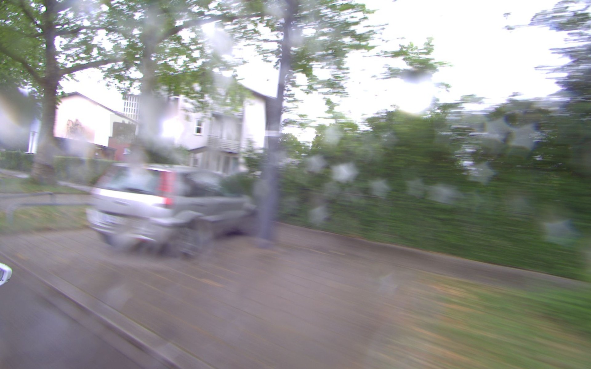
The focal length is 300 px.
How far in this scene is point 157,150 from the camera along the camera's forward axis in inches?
646

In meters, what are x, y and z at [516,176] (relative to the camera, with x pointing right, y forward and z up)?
(5.22, 7.24, 0.37)

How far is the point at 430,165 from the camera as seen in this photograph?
829 centimetres

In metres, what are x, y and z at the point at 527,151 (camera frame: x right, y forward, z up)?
(5.34, 7.02, 0.92)

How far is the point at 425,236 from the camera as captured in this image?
8.19 m

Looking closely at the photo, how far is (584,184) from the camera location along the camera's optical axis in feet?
21.7

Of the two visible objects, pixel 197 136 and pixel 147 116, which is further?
pixel 197 136

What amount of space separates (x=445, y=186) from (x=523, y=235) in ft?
6.52

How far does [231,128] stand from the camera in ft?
89.1

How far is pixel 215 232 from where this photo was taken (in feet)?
20.1

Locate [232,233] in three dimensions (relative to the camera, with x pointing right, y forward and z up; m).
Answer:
(-1.65, 7.83, -1.02)

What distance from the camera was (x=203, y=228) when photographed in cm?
564

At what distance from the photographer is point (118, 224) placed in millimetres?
4745

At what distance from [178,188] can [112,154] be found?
101ft

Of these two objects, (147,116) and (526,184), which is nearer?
(526,184)

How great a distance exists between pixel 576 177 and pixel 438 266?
4288 millimetres

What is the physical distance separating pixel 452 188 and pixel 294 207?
15.8 feet

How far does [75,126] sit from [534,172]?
255 ft

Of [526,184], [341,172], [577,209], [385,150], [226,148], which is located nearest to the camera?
[577,209]

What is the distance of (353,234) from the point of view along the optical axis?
9.14 metres

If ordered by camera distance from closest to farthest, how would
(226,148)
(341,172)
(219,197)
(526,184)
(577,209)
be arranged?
(219,197), (577,209), (526,184), (341,172), (226,148)

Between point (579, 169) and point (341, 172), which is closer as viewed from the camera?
point (579, 169)

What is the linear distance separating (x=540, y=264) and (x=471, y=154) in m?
2.85
